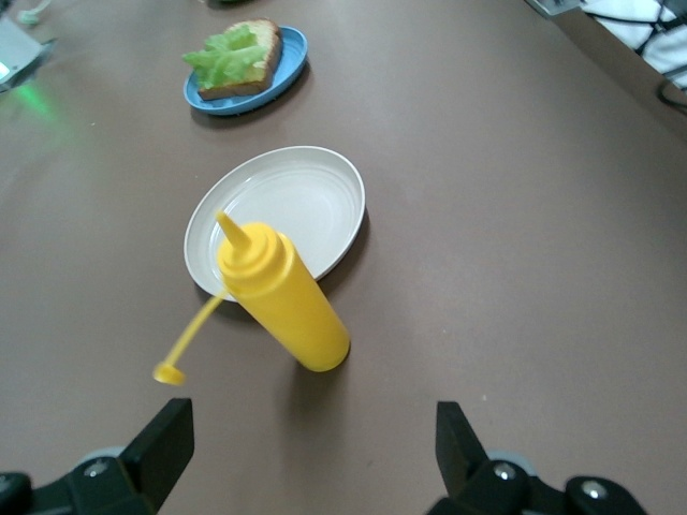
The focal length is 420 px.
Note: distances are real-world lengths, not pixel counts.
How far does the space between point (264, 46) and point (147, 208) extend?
0.959 ft

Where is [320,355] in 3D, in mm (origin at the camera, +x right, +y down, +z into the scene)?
(-19, 73, 315)

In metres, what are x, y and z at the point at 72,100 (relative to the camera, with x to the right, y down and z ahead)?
(-0.517, -0.300, 0.776)

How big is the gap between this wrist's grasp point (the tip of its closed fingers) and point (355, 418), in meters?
0.163

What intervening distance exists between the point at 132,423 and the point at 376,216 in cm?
29.5

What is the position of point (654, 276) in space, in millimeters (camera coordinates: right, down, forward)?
(232, 13, 310)

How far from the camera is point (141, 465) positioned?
113 mm

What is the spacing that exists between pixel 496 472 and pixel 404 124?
432mm

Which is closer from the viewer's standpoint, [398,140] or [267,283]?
[267,283]

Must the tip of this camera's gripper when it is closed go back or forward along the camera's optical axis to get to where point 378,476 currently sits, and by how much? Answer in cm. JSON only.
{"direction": "forward", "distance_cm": 12.4}

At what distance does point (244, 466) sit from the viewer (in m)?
0.318

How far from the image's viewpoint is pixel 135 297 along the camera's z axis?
45.0cm

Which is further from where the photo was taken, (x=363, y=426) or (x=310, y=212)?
(x=310, y=212)

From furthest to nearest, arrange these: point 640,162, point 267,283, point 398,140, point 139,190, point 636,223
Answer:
point 139,190 > point 398,140 > point 640,162 > point 636,223 > point 267,283

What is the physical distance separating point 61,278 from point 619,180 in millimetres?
613

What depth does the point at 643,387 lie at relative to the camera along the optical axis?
273mm

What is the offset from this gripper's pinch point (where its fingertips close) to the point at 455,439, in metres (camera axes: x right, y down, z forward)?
(0.043, -0.007, -0.042)

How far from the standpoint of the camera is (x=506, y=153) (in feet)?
1.358

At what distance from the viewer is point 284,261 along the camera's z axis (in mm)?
235

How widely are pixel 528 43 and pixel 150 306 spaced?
1.745 ft

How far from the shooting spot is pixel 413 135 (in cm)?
46.6

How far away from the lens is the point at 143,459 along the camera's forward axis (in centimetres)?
11.3

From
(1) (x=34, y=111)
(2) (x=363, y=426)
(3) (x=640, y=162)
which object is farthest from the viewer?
(1) (x=34, y=111)

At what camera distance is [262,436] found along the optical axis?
327 millimetres

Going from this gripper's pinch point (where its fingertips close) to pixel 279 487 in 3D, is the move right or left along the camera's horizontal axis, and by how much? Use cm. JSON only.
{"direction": "left", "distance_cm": 3.8}

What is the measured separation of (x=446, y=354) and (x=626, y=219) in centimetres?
18.9

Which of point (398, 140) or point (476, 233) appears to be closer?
point (476, 233)
